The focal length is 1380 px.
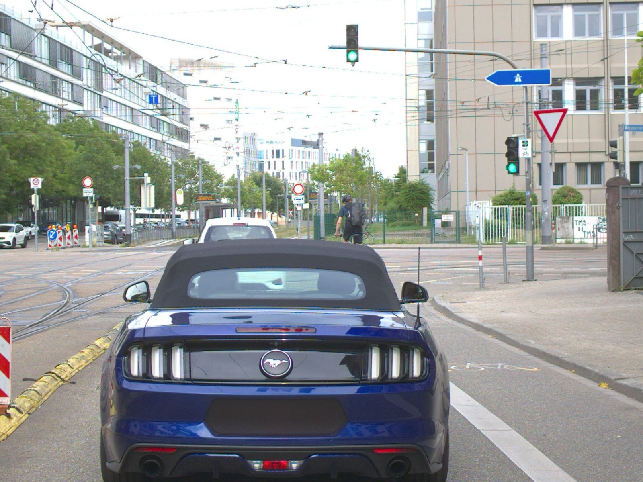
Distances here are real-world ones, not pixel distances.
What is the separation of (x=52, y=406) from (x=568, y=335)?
8.25m

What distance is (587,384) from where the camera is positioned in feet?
42.7

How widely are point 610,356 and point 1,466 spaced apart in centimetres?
785

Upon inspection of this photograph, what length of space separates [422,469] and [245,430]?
2.83ft

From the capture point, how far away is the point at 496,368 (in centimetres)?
1430

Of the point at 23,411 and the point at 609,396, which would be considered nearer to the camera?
the point at 23,411

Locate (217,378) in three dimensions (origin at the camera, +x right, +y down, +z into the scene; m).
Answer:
(-0.50, 0.66, 6.67)

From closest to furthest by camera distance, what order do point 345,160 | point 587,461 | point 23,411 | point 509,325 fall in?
point 587,461
point 23,411
point 509,325
point 345,160

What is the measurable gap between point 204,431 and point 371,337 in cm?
95

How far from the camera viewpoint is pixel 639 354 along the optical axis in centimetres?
1454

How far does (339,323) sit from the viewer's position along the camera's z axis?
7.07m

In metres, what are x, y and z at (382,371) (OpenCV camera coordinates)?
(0.29, 0.62, 6.62)

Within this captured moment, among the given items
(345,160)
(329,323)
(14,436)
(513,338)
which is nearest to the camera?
(329,323)

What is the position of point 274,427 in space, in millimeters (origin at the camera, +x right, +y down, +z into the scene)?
(-227, 894, 6636)

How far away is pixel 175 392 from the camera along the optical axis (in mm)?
6574

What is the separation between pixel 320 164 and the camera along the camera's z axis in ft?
255

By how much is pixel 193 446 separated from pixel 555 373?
26.2 ft

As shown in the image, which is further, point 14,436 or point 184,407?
point 14,436

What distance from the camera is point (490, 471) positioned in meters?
8.62

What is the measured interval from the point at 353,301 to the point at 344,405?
168 centimetres

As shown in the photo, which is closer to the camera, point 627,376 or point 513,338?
point 627,376

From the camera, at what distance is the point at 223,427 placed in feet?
21.4

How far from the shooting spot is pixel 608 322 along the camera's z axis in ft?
60.2
